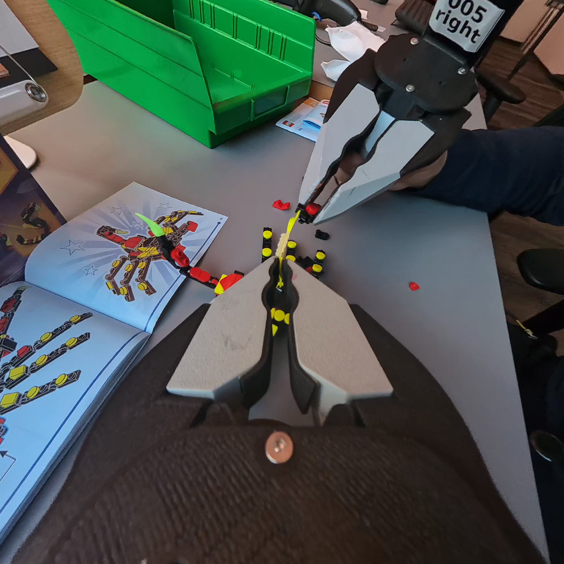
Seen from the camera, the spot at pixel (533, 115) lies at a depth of 270.6 cm.
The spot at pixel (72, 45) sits 21.5 cm from the camera.
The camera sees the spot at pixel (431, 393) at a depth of 6.4 cm.
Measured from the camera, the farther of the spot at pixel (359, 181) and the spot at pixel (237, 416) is the spot at pixel (359, 181).
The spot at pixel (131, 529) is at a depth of 4.0 cm.
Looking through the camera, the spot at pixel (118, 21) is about 24.2 cm away.
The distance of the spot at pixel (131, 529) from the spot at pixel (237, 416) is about 3.6 cm.
